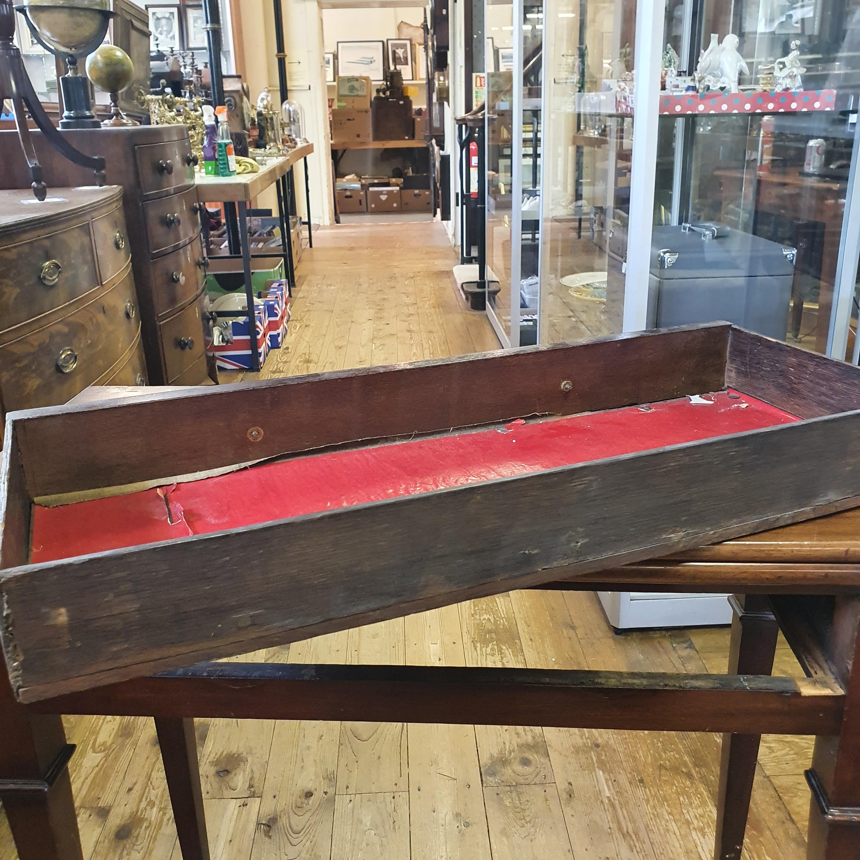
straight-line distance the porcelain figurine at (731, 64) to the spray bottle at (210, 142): 2.45m
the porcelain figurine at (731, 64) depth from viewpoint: 3.02m
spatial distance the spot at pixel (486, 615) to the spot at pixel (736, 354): 1.11m
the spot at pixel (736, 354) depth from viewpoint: 2.23m
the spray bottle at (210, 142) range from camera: 4.89m
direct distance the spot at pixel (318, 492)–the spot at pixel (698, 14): 1.71m
